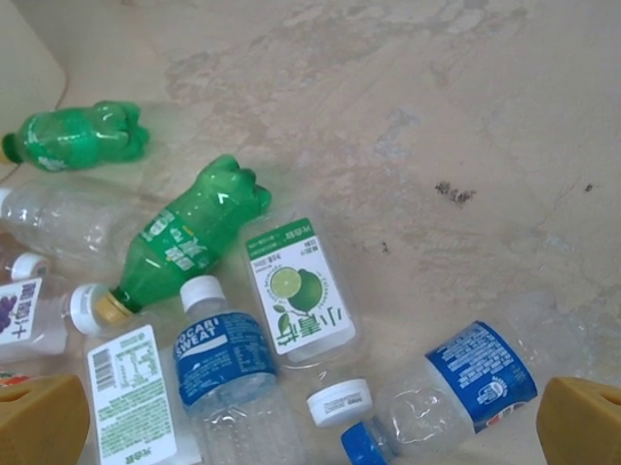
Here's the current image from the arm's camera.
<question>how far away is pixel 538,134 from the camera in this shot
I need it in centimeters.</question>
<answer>Approximately 38 cm</answer>
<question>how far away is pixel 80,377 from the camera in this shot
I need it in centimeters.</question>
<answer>Approximately 36 cm</answer>
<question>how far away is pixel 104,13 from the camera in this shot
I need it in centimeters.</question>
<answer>Approximately 61 cm</answer>
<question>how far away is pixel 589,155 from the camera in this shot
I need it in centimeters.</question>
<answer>Approximately 36 cm</answer>
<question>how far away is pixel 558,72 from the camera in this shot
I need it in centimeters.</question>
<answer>Approximately 40 cm</answer>
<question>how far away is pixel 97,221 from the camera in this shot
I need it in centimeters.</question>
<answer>Approximately 36 cm</answer>
